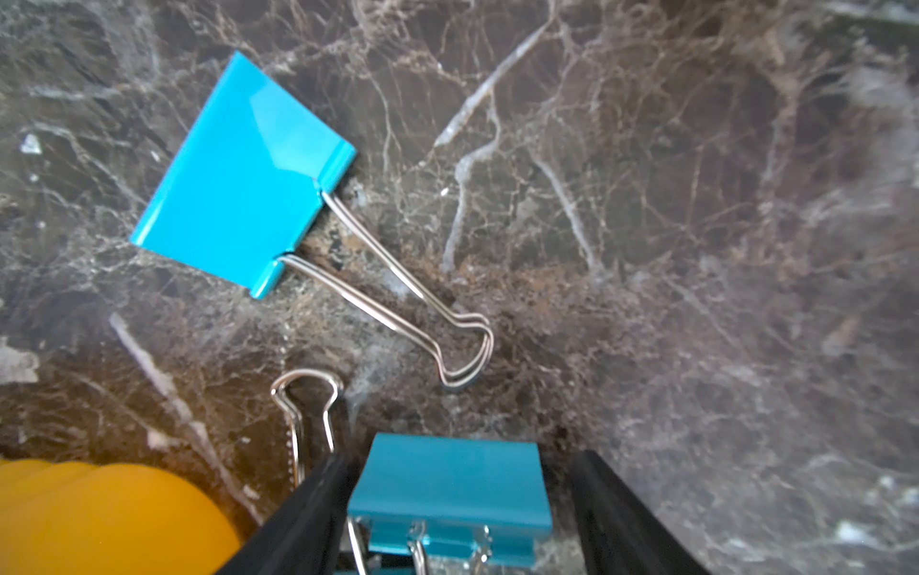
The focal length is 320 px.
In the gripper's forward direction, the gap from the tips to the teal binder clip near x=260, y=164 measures 1.0 in.
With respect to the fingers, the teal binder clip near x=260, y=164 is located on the left.
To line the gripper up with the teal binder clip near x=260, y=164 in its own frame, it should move 2.0 in left and 3.0 in up.
